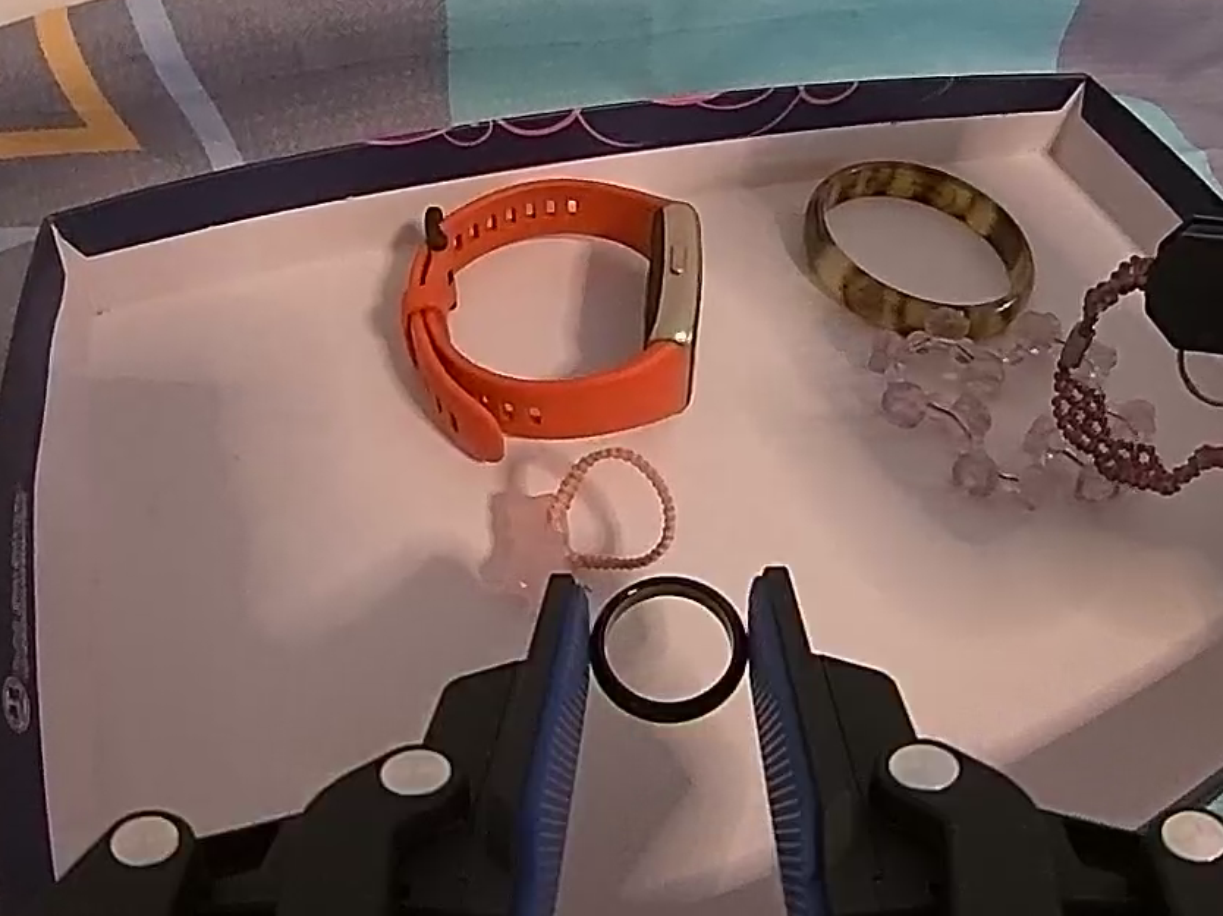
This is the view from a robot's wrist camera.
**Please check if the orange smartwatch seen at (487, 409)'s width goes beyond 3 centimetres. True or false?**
true

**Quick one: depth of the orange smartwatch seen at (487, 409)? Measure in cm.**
around 16.1 centimetres

